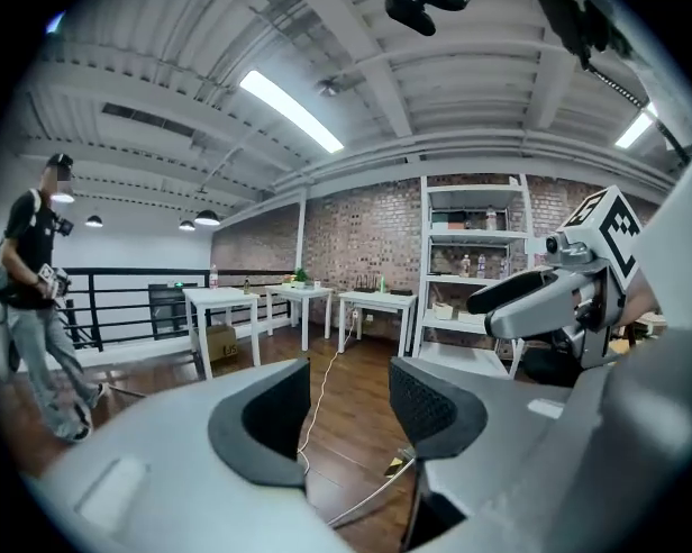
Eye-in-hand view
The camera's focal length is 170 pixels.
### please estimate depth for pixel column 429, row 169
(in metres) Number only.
1.95

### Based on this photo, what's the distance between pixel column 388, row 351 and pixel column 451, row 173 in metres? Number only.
2.50

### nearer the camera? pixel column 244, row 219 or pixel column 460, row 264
pixel column 460, row 264

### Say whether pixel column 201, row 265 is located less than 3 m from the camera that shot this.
No

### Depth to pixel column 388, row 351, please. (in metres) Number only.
2.07

